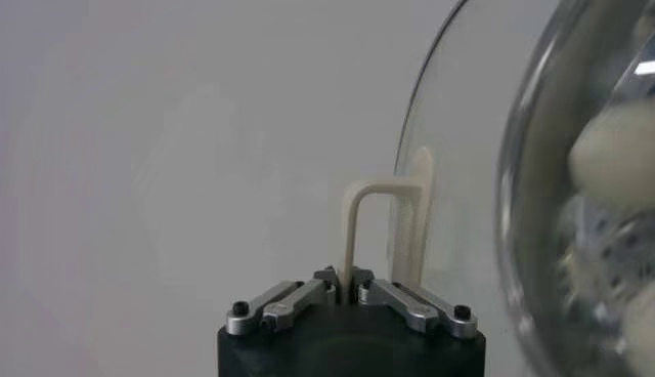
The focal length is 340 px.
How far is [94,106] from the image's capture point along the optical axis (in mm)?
503

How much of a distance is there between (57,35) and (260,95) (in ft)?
1.080

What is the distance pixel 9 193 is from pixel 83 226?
0.136 meters

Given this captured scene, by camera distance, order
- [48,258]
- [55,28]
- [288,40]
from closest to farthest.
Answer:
[288,40], [55,28], [48,258]

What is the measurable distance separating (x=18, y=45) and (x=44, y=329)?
1.494ft

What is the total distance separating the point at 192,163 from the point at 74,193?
203 mm

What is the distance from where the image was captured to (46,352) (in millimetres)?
563

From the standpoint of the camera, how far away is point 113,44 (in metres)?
0.488

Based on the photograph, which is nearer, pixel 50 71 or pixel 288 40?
pixel 288 40

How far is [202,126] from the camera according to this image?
0.489m

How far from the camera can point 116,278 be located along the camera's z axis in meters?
0.538

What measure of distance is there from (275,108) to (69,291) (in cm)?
45.5

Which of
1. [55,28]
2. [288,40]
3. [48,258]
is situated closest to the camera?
[288,40]

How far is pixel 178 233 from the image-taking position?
51.9cm

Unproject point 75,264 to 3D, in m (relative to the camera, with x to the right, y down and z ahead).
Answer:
(-0.410, 0.121, 0.538)

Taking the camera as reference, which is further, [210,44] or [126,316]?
[126,316]

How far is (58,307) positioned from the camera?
55.1cm

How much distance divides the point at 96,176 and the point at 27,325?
0.951ft

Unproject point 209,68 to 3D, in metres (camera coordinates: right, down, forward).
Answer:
(-0.169, -0.171, 0.473)

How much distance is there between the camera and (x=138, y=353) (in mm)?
560

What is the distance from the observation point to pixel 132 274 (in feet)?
1.755

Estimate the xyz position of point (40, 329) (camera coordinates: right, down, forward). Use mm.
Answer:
(-483, 233, 558)
